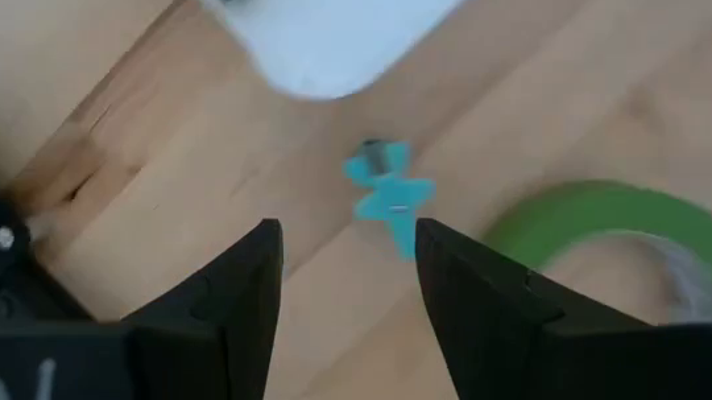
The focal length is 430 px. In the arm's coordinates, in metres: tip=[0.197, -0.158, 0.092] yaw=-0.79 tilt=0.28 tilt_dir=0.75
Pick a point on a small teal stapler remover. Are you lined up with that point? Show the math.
Small teal stapler remover: at (386, 189)
Where the gripper would land: (332, 190)
Offset right in the picture ≈ 0.025 m
Offset up in the picture ≈ 0.002 m
Picture right, in the arm's axes = (cos(yaw), sin(yaw)) = (cos(-0.79), sin(-0.79)) = (0.704, -0.710)
Picture up, in the arm's axes = (-sin(yaw), cos(yaw)) = (0.710, 0.704)
Move = offset right * picture right + offset up * picture up = 0.025 * (0.704, -0.710) + 0.002 * (0.710, 0.704) = (0.019, -0.016) m
New position = tip + move = (0.197, -0.158) + (0.019, -0.016) = (0.216, -0.174) m
Distance to move = sqrt(0.019^2 + (-0.016)^2) = 0.025 m
Lined up (within 0.02 m)? 0.025 >= 0.02, so no
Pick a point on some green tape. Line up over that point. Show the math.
Green tape: at (607, 229)
Where the gripper would land: (332, 190)
Offset right in the picture ≈ 0.120 m
Offset up in the picture ≈ -0.015 m
Picture right, in the arm's axes = (cos(yaw), sin(yaw)) = (cos(-0.79), sin(-0.79)) = (0.704, -0.710)
Picture up, in the arm's axes = (-sin(yaw), cos(yaw)) = (0.710, 0.704)
Move = offset right * picture right + offset up * picture up = 0.120 * (0.704, -0.710) + (-0.015) * (0.710, 0.704) = (0.074, -0.096) m
New position = tip + move = (0.197, -0.158) + (0.074, -0.096) = (0.271, -0.254) m
Distance to move = sqrt(0.074^2 + (-0.096)^2) = 0.121 m
Lined up before the move (within 0.02 m)? 0.121 >= 0.02, so no
